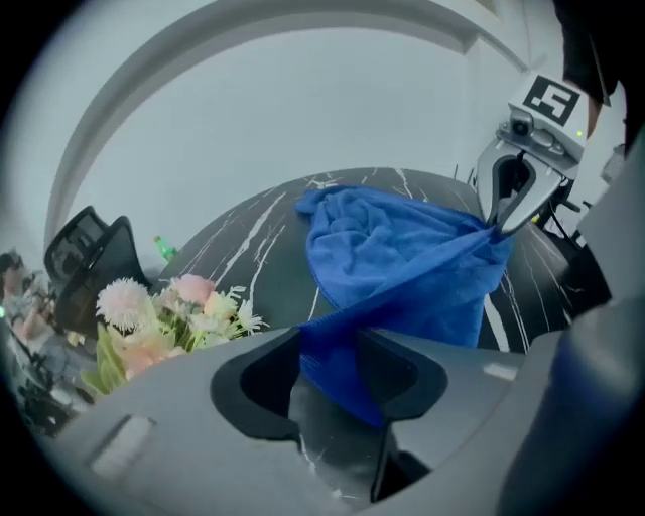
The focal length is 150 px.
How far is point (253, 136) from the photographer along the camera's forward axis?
1.693ft

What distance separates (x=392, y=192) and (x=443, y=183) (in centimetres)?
14.6

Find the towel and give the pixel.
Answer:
(403, 263)

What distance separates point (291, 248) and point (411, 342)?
18.2 cm

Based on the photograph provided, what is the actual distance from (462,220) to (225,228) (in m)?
0.45

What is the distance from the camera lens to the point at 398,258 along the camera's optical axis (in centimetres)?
15.9

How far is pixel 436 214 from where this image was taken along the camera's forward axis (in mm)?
195

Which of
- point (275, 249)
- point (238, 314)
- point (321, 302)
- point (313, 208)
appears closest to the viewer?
point (238, 314)

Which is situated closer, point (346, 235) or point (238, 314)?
point (238, 314)

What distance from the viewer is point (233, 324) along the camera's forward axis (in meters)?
0.12

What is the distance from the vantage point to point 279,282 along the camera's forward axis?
0.569ft

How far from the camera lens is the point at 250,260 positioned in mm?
211

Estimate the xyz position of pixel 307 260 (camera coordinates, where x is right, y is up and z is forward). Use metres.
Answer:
(-0.020, -0.007, 0.188)

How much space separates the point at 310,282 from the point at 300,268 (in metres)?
0.03

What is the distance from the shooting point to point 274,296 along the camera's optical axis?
0.16 meters

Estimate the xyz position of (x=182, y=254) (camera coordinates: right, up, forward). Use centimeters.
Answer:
(-32.1, 0.0, 27.2)

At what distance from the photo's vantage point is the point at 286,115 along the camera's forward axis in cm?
48.8

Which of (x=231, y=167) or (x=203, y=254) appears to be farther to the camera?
(x=231, y=167)
